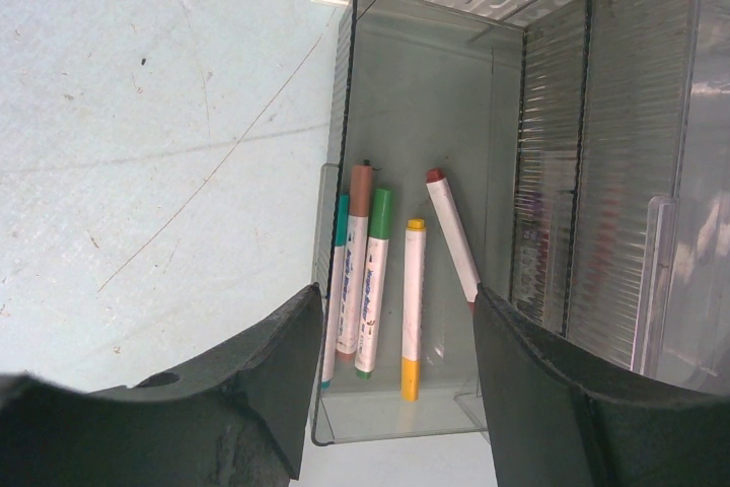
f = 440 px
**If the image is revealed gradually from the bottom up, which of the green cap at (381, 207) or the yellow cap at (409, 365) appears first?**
the yellow cap

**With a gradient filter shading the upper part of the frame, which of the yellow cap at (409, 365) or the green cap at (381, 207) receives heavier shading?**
the green cap

